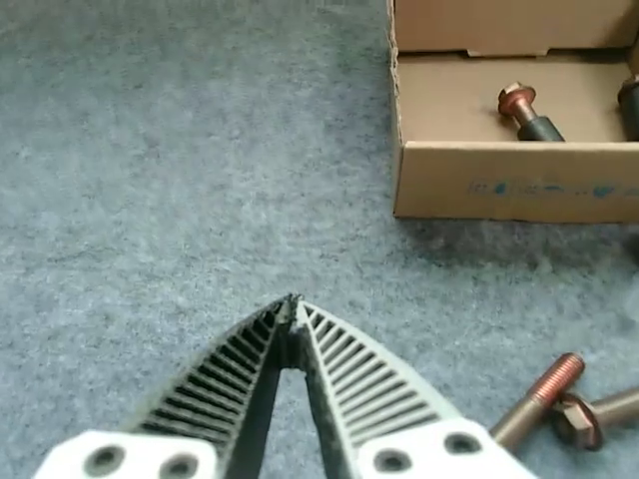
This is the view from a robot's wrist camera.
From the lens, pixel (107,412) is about nineteen centimetres away.
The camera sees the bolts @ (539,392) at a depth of seventeen centimetres.
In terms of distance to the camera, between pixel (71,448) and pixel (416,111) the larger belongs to pixel (416,111).
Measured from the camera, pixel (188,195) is twenty-five centimetres away.
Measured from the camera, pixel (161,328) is twenty-one centimetres away.
